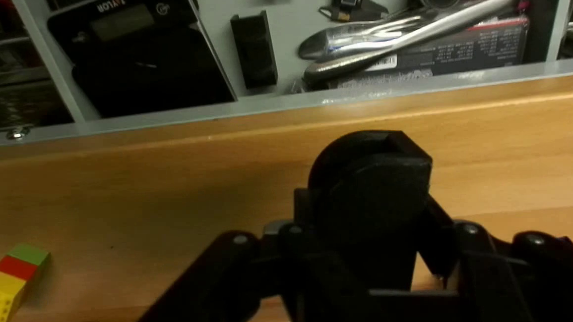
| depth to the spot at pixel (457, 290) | 4.1 inches |
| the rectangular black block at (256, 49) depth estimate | 15.8 inches |
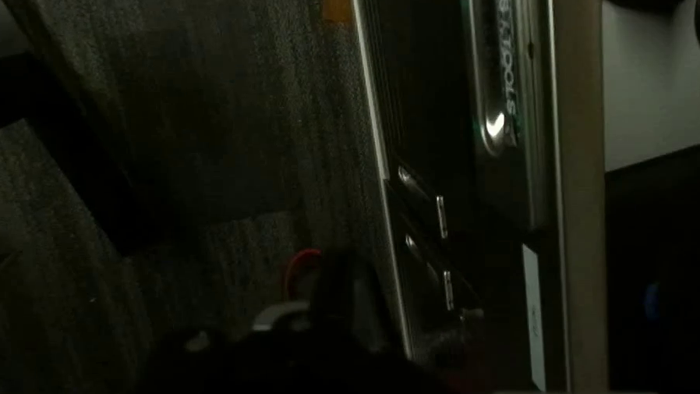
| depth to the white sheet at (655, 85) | 10.1 inches |
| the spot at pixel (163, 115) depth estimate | 37.1 inches |
